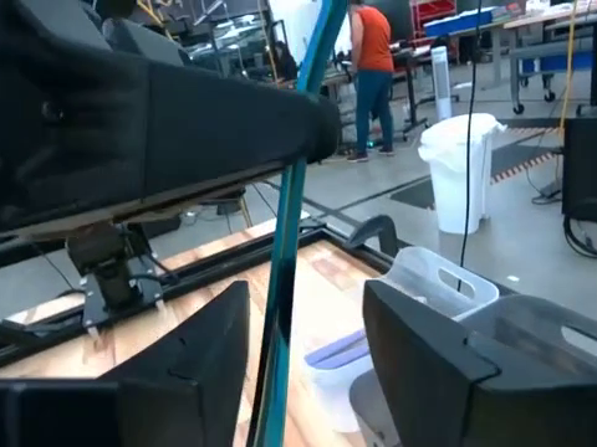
1. Would you say the spot at <328, 126> or the spot at <116, 329> is farther from the camera?
the spot at <116, 329>
2. For the log: distance between the spot at <179, 317> and the spot at <328, 126>?
approx. 57.3 centimeters
3. Depth estimate for the spot at <311, 294>, please.
approx. 59.7 centimeters
4. What's the z-distance of the spot at <321, 246> from the camera?
approx. 73.9 centimeters
5. How much farther from the viewer is the spot at <179, 317> than the spot at <397, 323>?
approx. 52.0 centimeters
